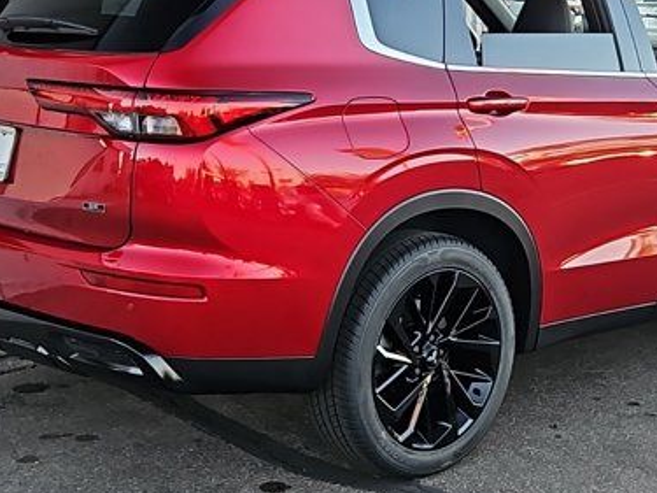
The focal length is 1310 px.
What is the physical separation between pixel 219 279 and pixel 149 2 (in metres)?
0.86

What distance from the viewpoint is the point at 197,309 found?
3690mm

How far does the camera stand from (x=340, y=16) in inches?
155

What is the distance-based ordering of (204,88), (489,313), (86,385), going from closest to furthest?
1. (204,88)
2. (489,313)
3. (86,385)

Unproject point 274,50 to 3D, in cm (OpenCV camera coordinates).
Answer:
(-16, -57, 377)

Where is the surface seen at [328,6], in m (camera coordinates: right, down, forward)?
(0.00, -0.72, 3.93)

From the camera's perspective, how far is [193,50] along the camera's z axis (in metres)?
3.66

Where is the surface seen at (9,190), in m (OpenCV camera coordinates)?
(-0.94, -0.17, 3.94)

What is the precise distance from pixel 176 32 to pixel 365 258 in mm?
864

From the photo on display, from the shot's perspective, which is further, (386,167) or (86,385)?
(86,385)

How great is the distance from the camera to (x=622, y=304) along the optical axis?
4.84 m

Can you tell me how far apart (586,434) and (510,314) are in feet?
2.03

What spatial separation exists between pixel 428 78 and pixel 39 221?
1.26 m

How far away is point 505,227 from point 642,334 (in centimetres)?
193

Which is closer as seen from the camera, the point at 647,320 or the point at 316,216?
the point at 316,216

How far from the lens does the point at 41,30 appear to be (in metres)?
3.99

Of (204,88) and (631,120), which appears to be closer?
(204,88)

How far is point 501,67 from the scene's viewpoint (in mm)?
4322

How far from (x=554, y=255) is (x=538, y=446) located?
68cm

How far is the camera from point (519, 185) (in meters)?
4.30

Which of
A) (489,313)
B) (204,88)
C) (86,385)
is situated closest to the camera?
(204,88)

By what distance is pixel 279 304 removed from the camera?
3774 mm

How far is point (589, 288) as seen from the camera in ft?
15.3
